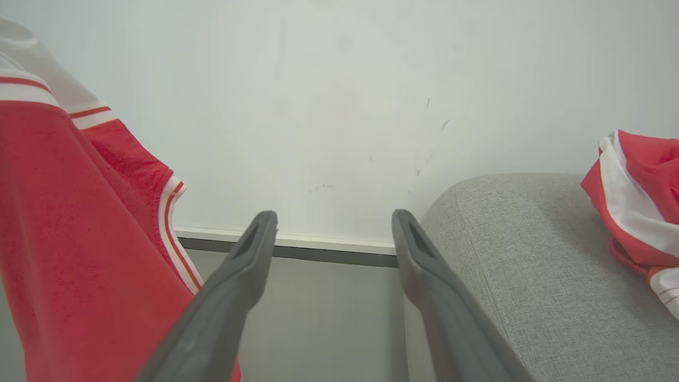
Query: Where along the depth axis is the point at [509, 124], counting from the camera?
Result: approximately 46.9 cm
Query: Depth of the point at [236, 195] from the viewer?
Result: approximately 62.1 cm
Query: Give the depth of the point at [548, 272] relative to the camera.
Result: approximately 22.3 cm
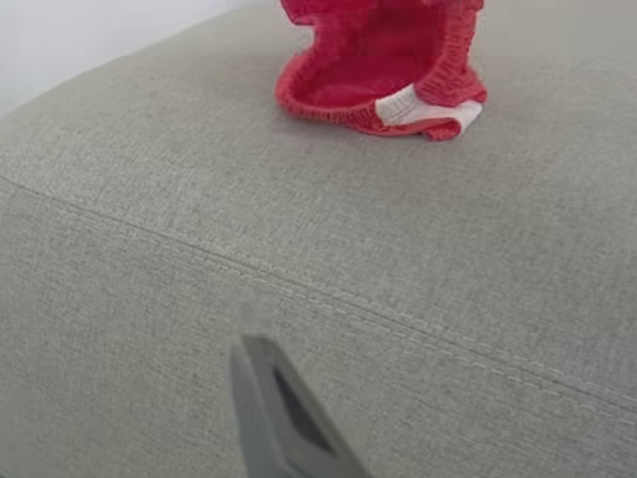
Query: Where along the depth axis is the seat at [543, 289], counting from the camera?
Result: approximately 33.6 cm
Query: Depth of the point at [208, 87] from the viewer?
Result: approximately 45.4 cm
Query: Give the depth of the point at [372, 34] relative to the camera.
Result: approximately 40.8 cm
